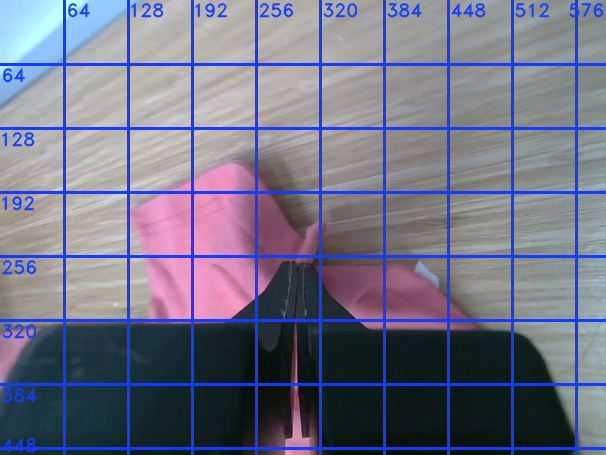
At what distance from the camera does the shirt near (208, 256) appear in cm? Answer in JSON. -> {"answer_cm": 21.5}
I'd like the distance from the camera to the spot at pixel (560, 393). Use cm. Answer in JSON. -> {"answer_cm": 14.2}
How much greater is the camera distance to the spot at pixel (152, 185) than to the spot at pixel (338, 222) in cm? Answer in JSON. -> {"answer_cm": 6.4}
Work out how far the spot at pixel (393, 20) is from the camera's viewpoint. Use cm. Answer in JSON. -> {"answer_cm": 15.2}
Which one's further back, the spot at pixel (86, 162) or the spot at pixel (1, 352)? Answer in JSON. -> {"answer": "spot at pixel (1, 352)"}
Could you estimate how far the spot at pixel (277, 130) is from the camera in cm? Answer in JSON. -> {"answer_cm": 18.8}
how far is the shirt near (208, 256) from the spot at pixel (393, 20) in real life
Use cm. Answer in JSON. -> {"answer_cm": 15.2}
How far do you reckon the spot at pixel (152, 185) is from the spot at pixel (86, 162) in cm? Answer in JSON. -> {"answer_cm": 7.7}
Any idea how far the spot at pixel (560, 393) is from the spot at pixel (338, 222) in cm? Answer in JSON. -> {"answer_cm": 11.2}
